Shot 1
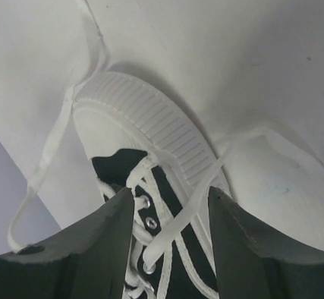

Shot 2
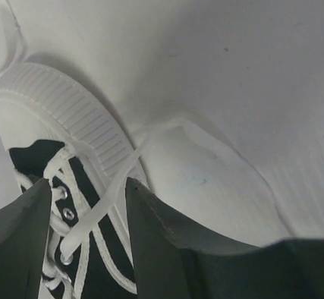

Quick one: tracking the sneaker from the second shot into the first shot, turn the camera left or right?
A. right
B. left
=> A.
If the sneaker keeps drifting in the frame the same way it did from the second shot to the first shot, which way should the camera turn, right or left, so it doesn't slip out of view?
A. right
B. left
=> A.
